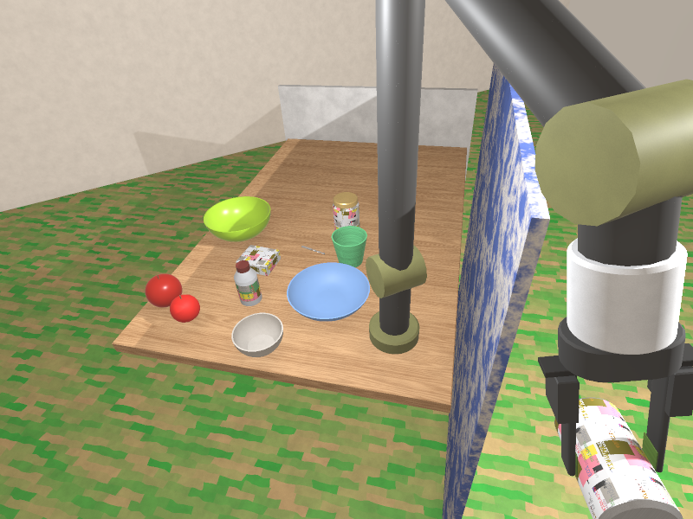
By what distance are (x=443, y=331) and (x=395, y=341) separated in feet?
0.402

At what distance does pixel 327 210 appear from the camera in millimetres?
1296

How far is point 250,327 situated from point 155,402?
117.2cm

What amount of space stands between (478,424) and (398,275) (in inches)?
12.05

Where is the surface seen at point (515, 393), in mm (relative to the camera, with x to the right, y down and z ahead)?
(697, 551, 1740)

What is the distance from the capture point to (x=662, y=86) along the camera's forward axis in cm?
26.8

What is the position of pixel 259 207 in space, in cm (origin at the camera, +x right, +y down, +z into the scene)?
(-25.8, -15.5, 125.3)

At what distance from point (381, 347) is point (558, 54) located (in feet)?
2.119

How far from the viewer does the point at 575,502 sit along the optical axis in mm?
1407

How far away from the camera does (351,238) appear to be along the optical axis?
109.7 cm

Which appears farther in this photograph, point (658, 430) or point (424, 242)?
point (424, 242)

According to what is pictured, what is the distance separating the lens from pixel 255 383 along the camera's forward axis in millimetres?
1843

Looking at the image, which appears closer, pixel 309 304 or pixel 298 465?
pixel 309 304

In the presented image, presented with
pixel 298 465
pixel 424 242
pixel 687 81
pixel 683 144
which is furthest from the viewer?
pixel 298 465

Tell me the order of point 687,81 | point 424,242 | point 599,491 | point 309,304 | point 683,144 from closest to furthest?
point 683,144
point 687,81
point 599,491
point 309,304
point 424,242

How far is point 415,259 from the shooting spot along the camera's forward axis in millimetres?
752

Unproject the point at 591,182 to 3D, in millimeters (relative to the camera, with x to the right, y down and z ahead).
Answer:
(155, -48, 267)

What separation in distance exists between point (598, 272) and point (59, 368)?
90.78 inches

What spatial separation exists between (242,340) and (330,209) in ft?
1.813

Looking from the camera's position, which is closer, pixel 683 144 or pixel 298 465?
pixel 683 144

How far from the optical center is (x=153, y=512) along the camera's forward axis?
1.452 metres

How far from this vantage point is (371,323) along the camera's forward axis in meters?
0.877

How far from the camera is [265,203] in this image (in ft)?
4.034
